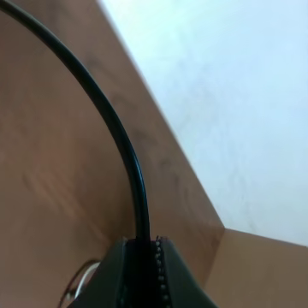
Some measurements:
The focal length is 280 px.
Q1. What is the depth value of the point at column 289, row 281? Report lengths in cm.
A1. 93 centimetres

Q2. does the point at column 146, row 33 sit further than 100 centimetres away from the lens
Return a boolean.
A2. false

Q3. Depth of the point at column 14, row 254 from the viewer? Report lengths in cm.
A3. 43 centimetres

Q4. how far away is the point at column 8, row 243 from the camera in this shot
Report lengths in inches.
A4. 17 inches

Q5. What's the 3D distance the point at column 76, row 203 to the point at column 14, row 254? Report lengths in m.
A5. 0.14 metres

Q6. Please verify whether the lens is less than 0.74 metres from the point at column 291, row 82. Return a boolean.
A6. true

